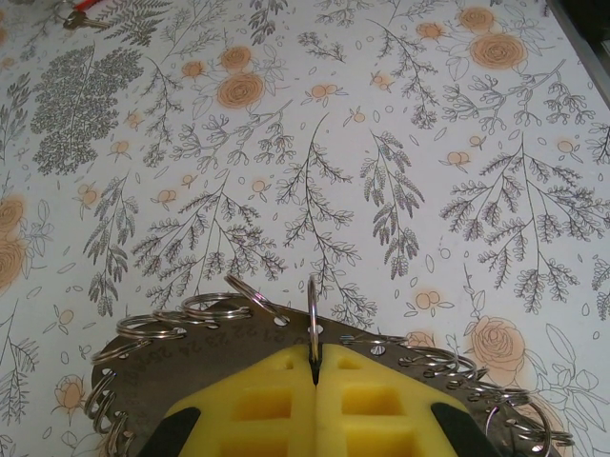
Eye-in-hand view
**From this vantage point, how far off is point (x=168, y=138)?**
Approx. 28.9 cm

**Point (x=184, y=249) or point (x=260, y=366): which one is farther away from the camera?**
Point (x=184, y=249)

**Tell me how far into the scene point (x=579, y=14) sits, measured from the camera.**
Approx. 28.6 cm

**Check whether the distance from the camera to point (x=331, y=288) is below 10 cm.**
No

**Please tell me the depth of point (x=20, y=92) as seen from the camera.**
Approx. 34.2 cm

